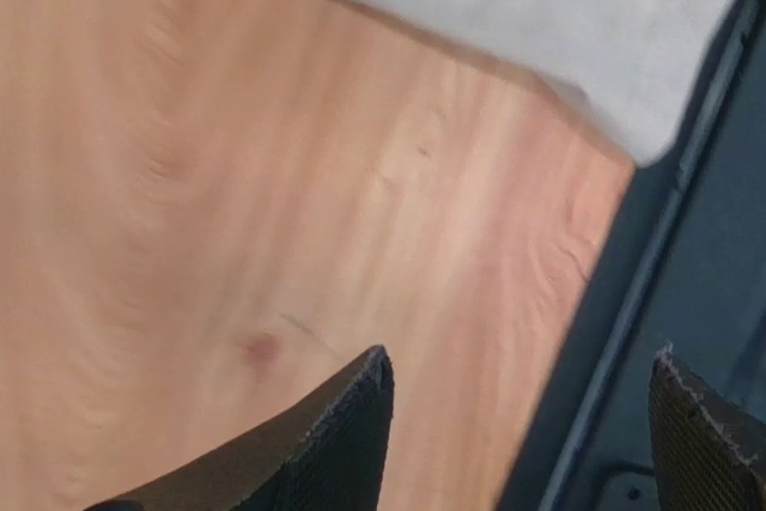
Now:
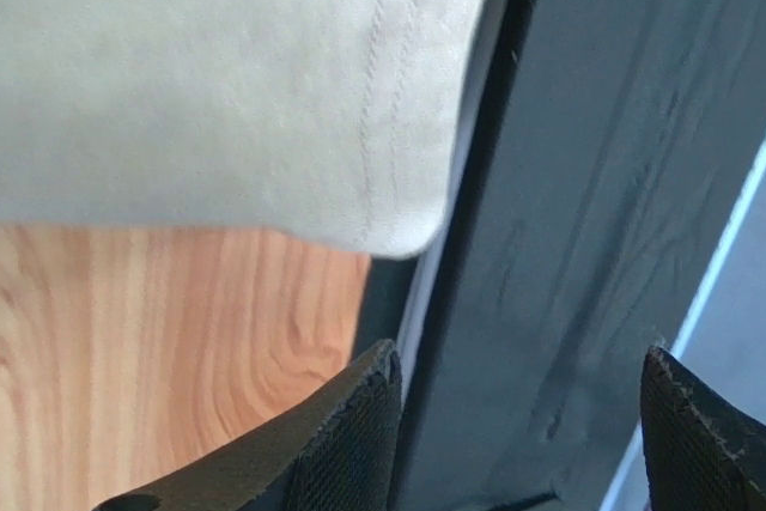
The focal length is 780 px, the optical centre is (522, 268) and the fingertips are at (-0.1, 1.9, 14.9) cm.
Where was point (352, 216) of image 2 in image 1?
[623, 106]
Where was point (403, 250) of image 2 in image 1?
[648, 158]
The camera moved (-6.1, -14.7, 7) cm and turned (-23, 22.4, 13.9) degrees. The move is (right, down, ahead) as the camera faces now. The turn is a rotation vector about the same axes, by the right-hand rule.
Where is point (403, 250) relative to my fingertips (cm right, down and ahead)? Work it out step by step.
Same point in image 1: (648, 158)
Lens distortion: small
Without the rotation = (648, 158) rotated by (23, -22.4, -13.9) degrees = (252, -202)
Disparity in y = -202 − 250 = -452 px
Pixels from centre = -202 − 268 = -470 px
Depth = (focal length × move down − pixels from centre × move ahead) ÷ disparity = (780 × (-14.7) − (-470) × 7) ÷ (-452) = (-11466 − (-3290)) ÷ (-452) = -8176 ÷ (-452) = 18.1 cm
Right of the camera = (x − centre x) × depth ÷ focal length = (403 − 522) × 18.1 ÷ 780 = -2.8 cm
Down from the camera = (y − centre y) × depth ÷ focal length = (250 − 268) × 18.1 ÷ 780 = -0.4 cm
Offset = (right, down, depth) − fingertips = (-2.8, -0.4, 18.1) − (-0.1, 1.9, 14.9) = (-2.7, -2.3, 3.2) cm
Between the fingers? no
